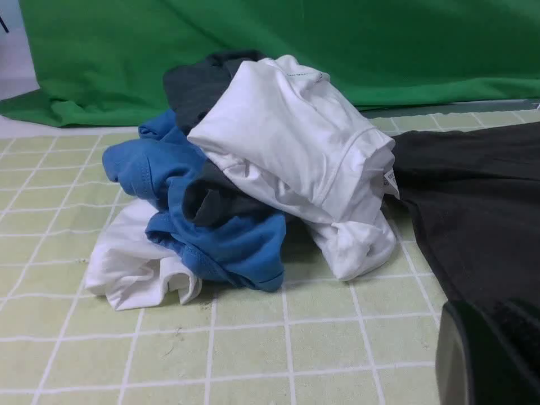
The 3D distance between the spot at 136,329 and the spot at 228,165 comes to 122 mm.
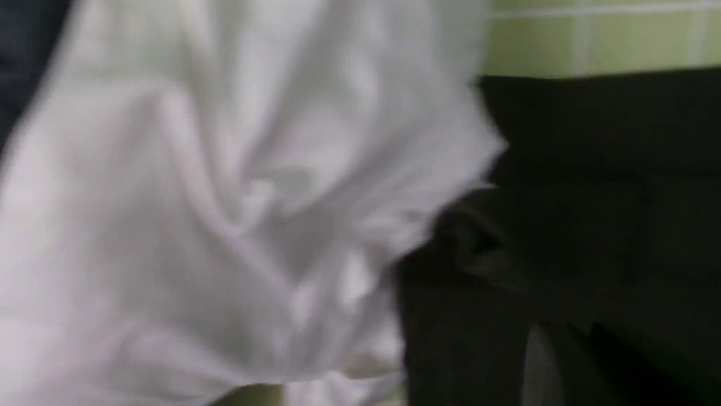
The 3D distance between the spot at 685,45 and the spot at 613,40 comes to 28 mm.
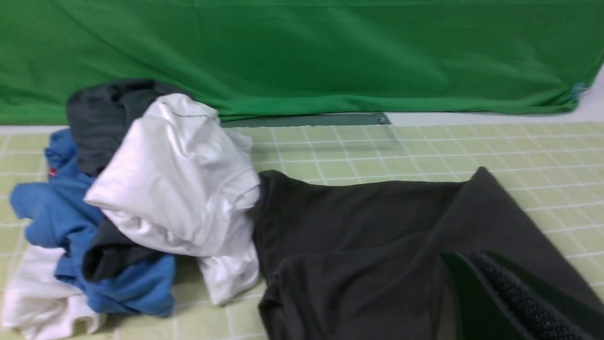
The 3D distance between the spot at 450,317 and the spot at 32,94 comes to 633 mm.
